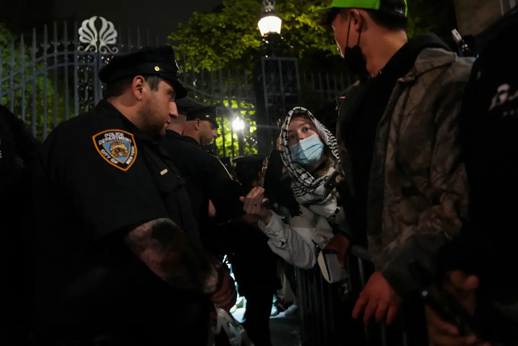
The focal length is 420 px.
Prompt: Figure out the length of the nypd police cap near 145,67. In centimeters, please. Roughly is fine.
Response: 27 cm

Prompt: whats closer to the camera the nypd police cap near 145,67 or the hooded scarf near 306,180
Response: the nypd police cap

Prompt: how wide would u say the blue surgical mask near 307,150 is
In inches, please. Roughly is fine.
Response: 6 in

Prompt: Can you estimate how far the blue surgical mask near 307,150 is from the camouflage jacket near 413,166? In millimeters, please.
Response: 775 mm

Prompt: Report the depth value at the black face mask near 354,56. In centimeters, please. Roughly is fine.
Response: 125 cm

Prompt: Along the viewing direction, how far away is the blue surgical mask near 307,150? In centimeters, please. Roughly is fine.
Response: 175 cm

